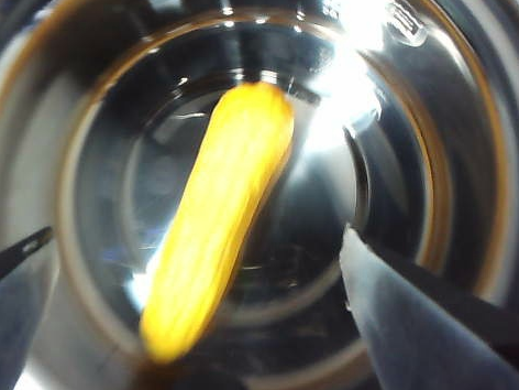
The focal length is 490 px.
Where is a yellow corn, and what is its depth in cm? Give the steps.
Position in the image: (219, 212)
Edges: (154, 360), (272, 84)
Apparent size = √((272 − 154)² + (360 − 84)²) = 300 px
Physical size ≈ 13.6 cm
Depth = focal length × physical size / apparent size = 490 × 13.6 / 300 = 22.2 cm
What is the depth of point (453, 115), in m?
0.211
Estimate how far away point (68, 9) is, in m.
0.231
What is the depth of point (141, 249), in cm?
29.1
